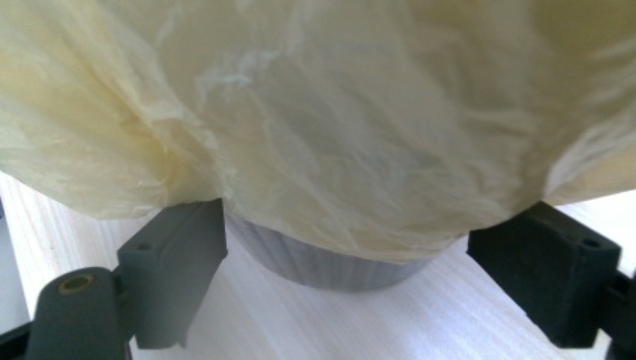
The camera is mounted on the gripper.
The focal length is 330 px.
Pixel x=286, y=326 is 0 cm above the work surface.
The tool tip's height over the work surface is 11 cm.
